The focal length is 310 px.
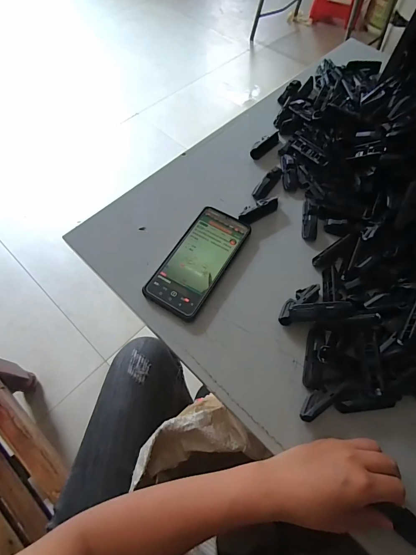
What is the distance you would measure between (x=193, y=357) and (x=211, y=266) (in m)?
0.124

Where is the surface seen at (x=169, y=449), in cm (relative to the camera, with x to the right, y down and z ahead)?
(-5.3, 23.9, 42.3)

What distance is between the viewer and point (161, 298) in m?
0.398

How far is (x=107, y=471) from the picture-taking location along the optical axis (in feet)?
1.421

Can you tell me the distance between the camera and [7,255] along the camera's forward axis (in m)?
1.047

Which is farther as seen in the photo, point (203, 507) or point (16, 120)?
point (16, 120)

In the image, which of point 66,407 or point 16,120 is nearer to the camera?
point 66,407

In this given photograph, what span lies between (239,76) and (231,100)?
0.248m

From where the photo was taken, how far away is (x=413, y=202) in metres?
0.428

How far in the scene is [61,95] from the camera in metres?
1.411

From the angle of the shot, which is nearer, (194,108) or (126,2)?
(194,108)

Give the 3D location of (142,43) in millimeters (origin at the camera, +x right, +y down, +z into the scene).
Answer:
(-378, -1341, 1754)

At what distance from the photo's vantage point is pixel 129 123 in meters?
1.398

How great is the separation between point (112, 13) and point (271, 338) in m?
2.359

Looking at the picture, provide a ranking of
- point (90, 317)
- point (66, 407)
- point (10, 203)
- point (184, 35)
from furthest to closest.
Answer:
1. point (184, 35)
2. point (10, 203)
3. point (90, 317)
4. point (66, 407)

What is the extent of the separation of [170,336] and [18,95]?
62.09 inches

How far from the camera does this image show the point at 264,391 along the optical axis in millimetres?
363

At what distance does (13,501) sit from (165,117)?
4.836ft

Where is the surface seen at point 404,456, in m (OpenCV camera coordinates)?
(0.219, 0.200, 0.342)

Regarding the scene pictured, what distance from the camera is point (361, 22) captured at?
189.6 cm

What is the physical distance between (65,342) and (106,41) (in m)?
1.733

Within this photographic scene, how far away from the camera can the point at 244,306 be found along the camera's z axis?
40.9cm

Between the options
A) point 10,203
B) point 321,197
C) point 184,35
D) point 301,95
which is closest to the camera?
point 321,197
